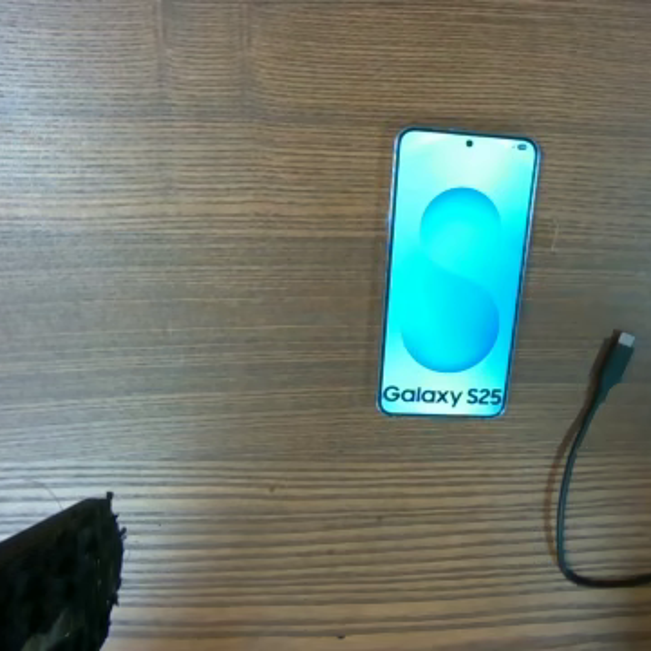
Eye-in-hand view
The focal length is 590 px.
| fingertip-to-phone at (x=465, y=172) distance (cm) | 21.7 |
